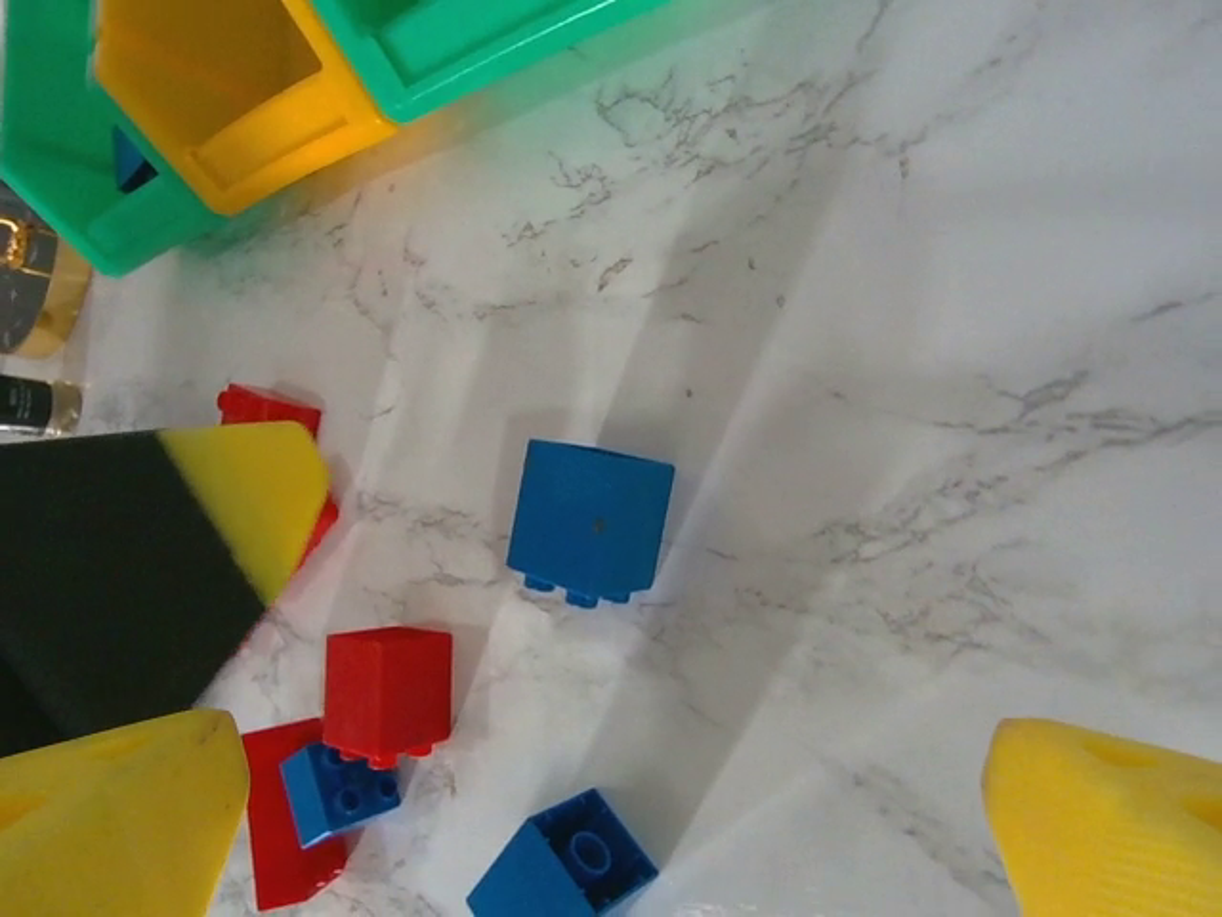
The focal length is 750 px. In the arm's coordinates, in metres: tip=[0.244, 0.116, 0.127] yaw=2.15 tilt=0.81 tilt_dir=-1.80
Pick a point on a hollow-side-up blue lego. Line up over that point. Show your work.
Hollow-side-up blue lego: at (592, 505)
Where the gripper would land: (888, 657)
Error right in the image ≈ -0.067 m
Error up in the image ≈ 0.039 m
Image right, in the arm's axes = (cos(yaw), sin(yaw)) = (cos(2.15), sin(2.15)) = (-0.547, 0.837)
Image up, in the arm's axes = (-sin(yaw), cos(yaw)) = (-0.837, -0.547)
Move = error right * image right + error up * image up = -0.067 * (-0.547, 0.837) + 0.039 * (-0.837, -0.547) = (0.004, -0.077) m
New position = tip + move = (0.244, 0.116) + (0.004, -0.077) = (0.248, 0.039) m
Length of the move = sqrt(0.004^2 + (-0.077)^2) = 0.077 m
Lined up to begin with (within 0.02 m)? 0.077 >= 0.02, so no
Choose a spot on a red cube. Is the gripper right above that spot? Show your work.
Red cube: at (388, 673)
Where the gripper would land: (888, 657)
Error right in the image ≈ -0.154 m
Error up in the image ≈ -0.014 m
Image right, in the arm's axes = (cos(yaw), sin(yaw)) = (cos(2.15), sin(2.15)) = (-0.547, 0.837)
Image up, in the arm's axes = (-sin(yaw), cos(yaw)) = (-0.837, -0.547)
Move = error right * image right + error up * image up = -0.154 * (-0.547, 0.837) + (-0.014) * (-0.837, -0.547) = (0.096, -0.121) m
New position = tip + move = (0.244, 0.116) + (0.096, -0.121) = (0.340, -0.005) m
Length of the move = sqrt(0.096^2 + (-0.121)^2) = 0.154 m
Lined up (within 0.02 m)? 0.154 >= 0.02, so no
